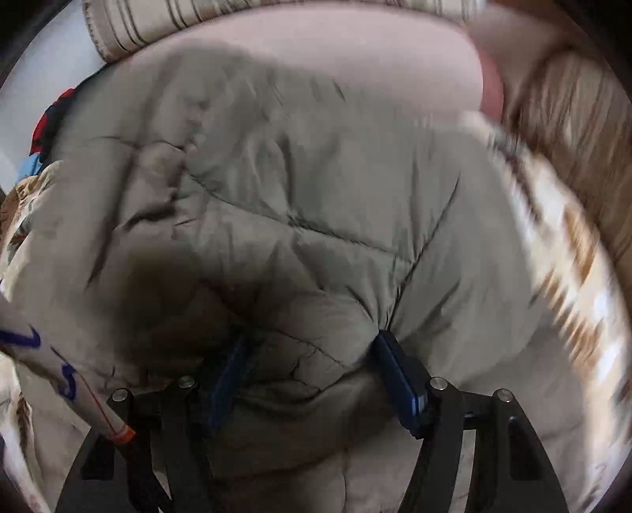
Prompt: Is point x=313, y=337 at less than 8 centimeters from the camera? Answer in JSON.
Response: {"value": false}

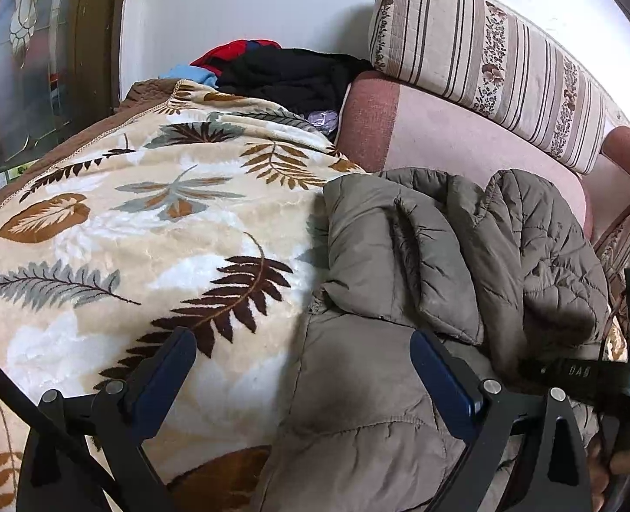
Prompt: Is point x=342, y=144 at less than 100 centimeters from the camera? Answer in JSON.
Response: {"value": true}

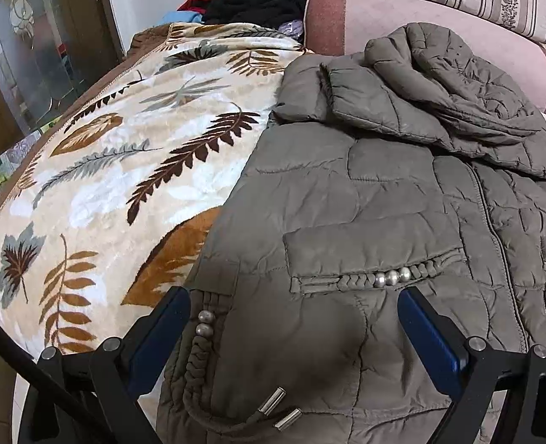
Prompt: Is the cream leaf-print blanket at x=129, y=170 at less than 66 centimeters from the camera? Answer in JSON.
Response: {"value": true}

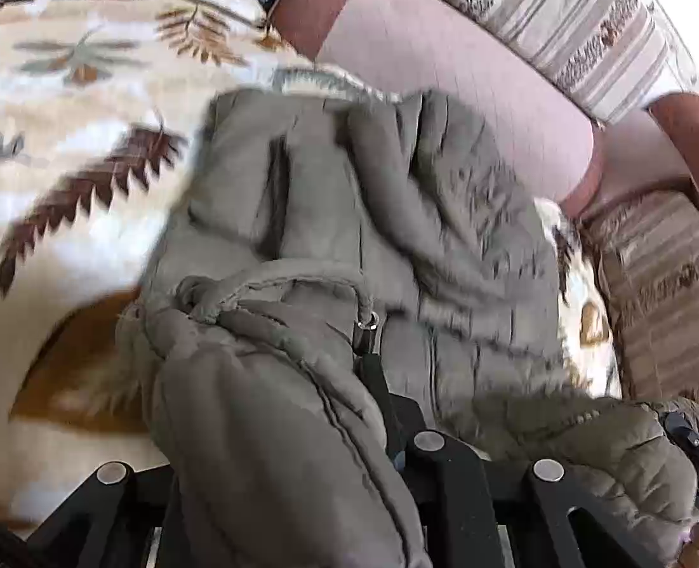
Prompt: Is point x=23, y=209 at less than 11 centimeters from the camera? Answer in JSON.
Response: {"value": false}

